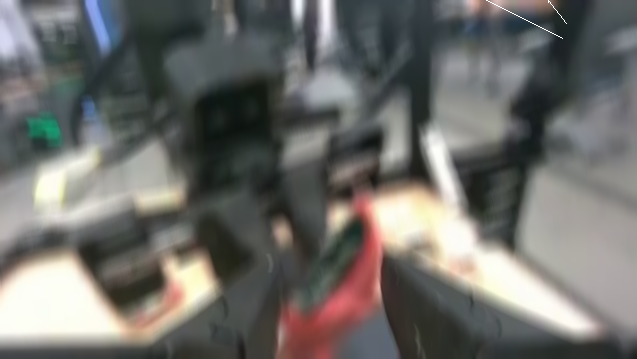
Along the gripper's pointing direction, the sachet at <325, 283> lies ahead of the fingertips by 0.6 inches.
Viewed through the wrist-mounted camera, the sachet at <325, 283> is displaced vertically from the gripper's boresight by 0.7 inches down.
